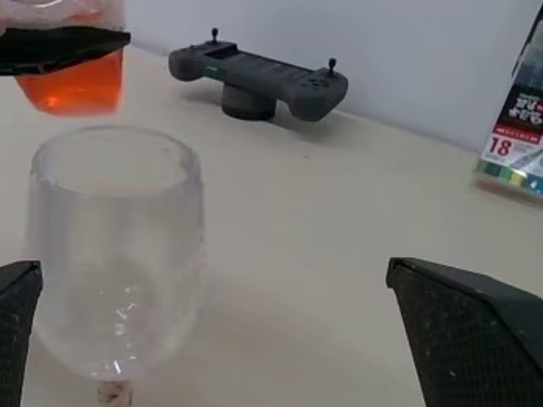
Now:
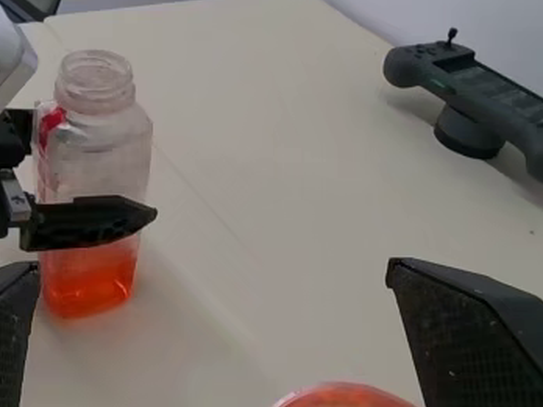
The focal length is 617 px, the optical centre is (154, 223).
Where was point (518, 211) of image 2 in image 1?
[295, 146]
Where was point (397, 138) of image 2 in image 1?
[194, 118]
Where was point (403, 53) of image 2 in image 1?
[180, 53]
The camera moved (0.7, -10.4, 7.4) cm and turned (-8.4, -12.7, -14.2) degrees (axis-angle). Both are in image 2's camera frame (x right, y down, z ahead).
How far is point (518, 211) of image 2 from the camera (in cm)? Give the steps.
Same point in image 1: (295, 146)
Lens distortion: small
Without the rotation = (295, 146) rotated by (8.4, 12.7, 14.2) degrees = (483, 102)
Parallax in y = 102 - 211 = -109 px
Pixels from centre = 102 - 223 = -121 px
Depth = (focal length × move down - pixels from centre × move ahead) / parallax = (617 × (-10.4) - (-121) × 7.4) / (-109) = (-6416.8 - (-895.4)) / (-109) = -5521.4 / (-109) = 50.7 cm
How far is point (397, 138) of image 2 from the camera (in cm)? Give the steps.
Same point in image 1: (194, 118)
Lens distortion: small
Without the rotation = (194, 118) rotated by (8.4, 12.7, 14.2) degrees = (378, 47)
Parallax in y = 47 - 138 = -91 px
Pixels from centre = 47 - 223 = -176 px
Depth = (focal length × move down - pixels from centre × move ahead) / parallax = (617 × (-10.4) - (-176) × 7.4) / (-91) = (-6416.8 - (-1302.4)) / (-91) = -5114.4 / (-91) = 56.2 cm
